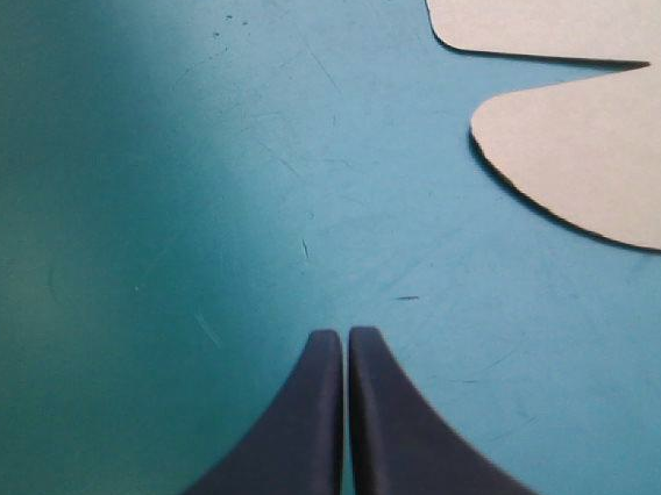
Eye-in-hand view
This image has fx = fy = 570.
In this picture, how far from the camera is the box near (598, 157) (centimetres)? 27.0 centimetres
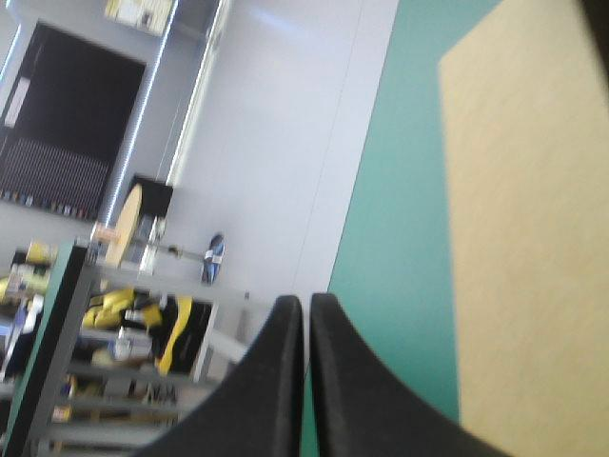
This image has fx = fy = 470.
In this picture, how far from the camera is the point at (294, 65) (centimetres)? 288.0 centimetres
